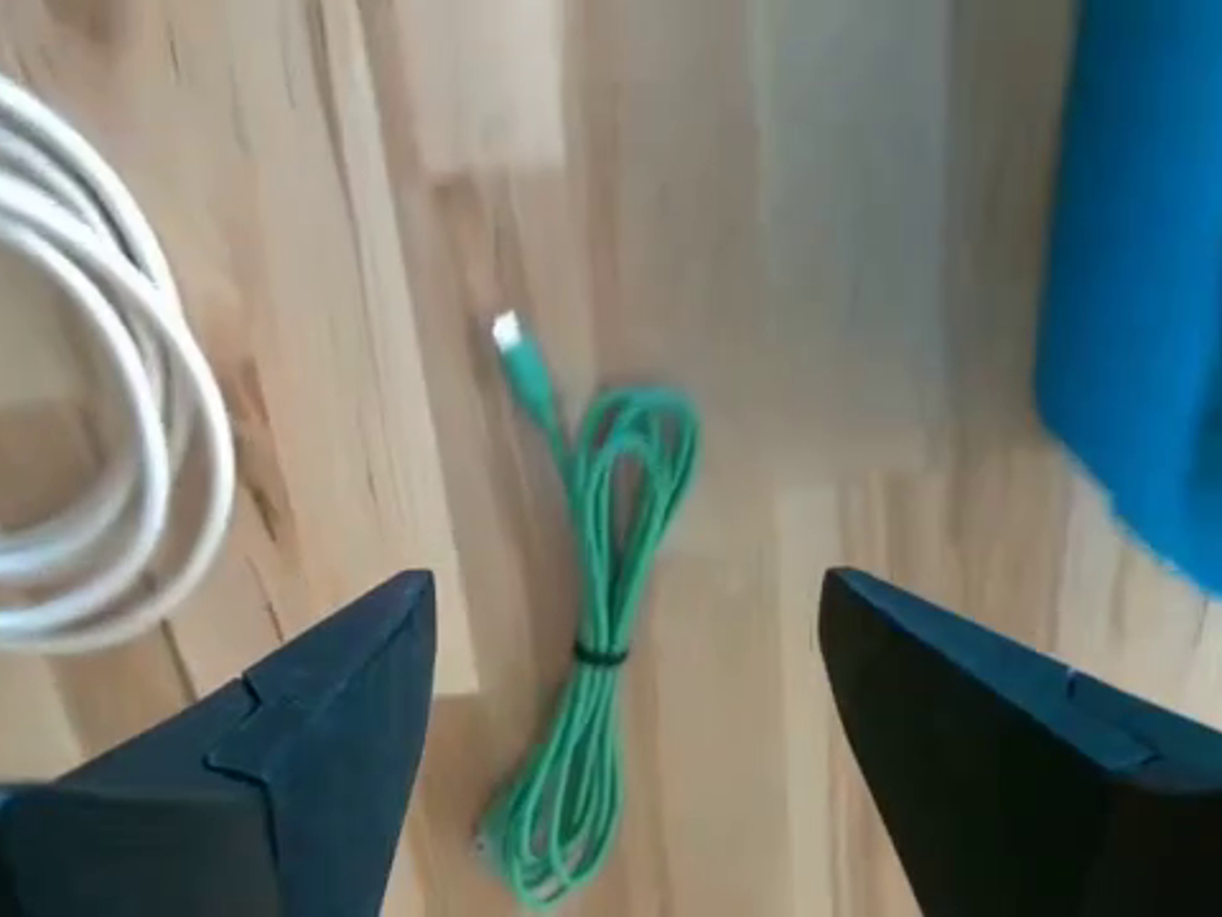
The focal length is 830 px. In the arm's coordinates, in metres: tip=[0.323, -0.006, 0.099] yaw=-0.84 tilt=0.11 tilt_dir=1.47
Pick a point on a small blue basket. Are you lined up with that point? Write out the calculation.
Small blue basket: pixel (1172, 421)
Where the gripper would land: (636, 414)
Gap right in the picture ≈ 0.093 m
Gap up in the picture ≈ 0.014 m
Picture right, in the arm's axes = (cos(yaw), sin(yaw)) = (cos(-0.84), sin(-0.84)) = (0.667, -0.745)
Picture up, in the arm's axes = (-sin(yaw), cos(yaw)) = (0.745, 0.667)
Move = gap right × picture right + gap up × picture up = 0.093 × (0.667, -0.745) + 0.014 × (0.745, 0.667) = (0.072, -0.060) m
Target = tip + move = (0.323, -0.006) + (0.072, -0.060) = (0.395, -0.066) m
Length of the move = √(0.072² + (-0.060)²) = 0.094 m
Lined up (within 0.02 m)? 0.094 ≥ 0.02, so no
